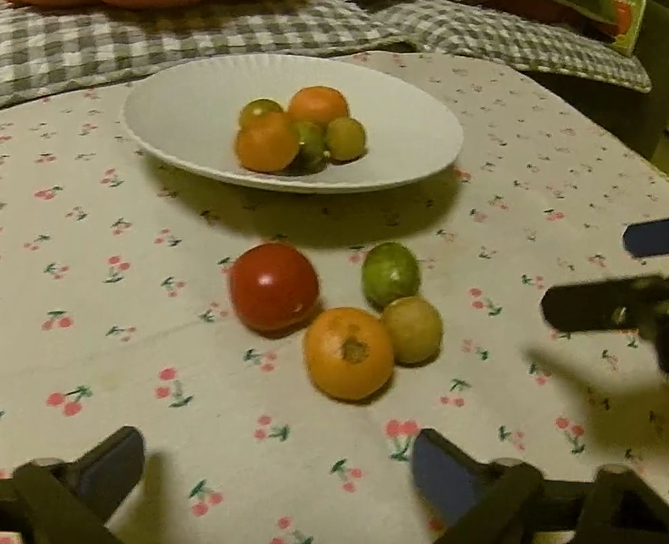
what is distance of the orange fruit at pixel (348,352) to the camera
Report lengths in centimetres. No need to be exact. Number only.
17

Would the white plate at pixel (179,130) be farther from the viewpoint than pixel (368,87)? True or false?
False

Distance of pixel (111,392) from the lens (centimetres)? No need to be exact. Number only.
17

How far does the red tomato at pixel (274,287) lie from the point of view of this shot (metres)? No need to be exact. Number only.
0.19

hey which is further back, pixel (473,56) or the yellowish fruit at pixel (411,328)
pixel (473,56)

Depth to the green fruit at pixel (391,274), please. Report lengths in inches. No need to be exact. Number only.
8

